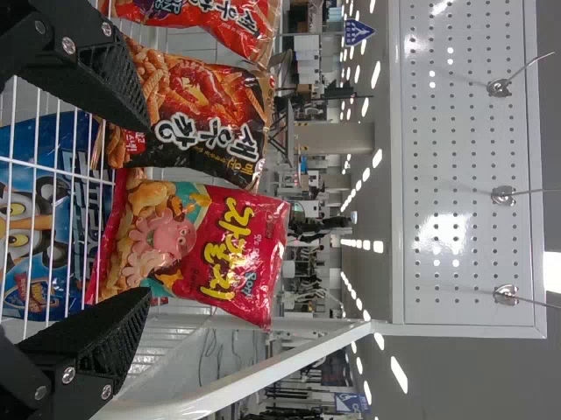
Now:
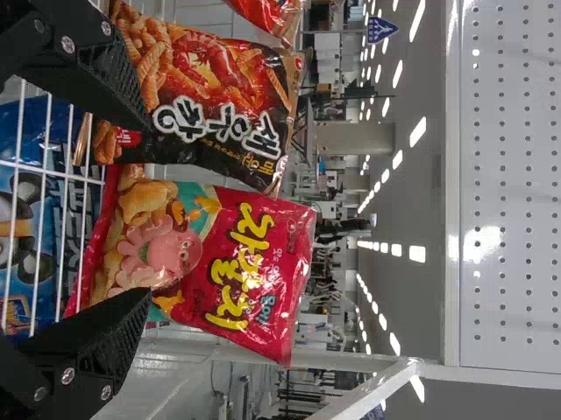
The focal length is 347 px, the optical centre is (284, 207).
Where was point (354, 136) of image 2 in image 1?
[335, 136]
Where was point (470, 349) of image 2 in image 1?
[412, 310]
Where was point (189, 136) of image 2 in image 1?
[184, 145]
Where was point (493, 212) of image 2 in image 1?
[428, 201]
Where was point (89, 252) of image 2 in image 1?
[105, 240]
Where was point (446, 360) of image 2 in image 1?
[393, 320]
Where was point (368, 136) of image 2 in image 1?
[348, 135]
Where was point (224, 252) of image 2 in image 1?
[214, 237]
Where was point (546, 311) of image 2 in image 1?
[469, 277]
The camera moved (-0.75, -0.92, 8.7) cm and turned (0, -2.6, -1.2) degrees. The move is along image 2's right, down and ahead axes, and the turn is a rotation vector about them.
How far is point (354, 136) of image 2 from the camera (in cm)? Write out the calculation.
In image 1: (335, 136)
Lens distortion: small
With the camera's turn undone = (335, 136) rotated by (0, 2.6, 1.2) degrees = (353, 137)
Disparity in x = 353 - 354 = -1 px, too small to triangulate
Depth by eye: about 633.3 cm
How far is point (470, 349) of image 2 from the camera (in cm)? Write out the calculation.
In image 1: (412, 310)
Lens distortion: small
With the camera's turn undone = (412, 310) rotated by (0, 2.6, 1.2) degrees = (428, 315)
Disparity in x = 428 - 470 = -42 px
Pixels from centre = 428 - 284 = 144 px
Depth = (focal length * move right - pixels from centre * move ahead) / disparity = (347 * (-0.75) - 144 * 8.7) / (-42) = (-260.25 - 1252.8) / (-42) = -1513.05 / (-42) = 36.0 cm
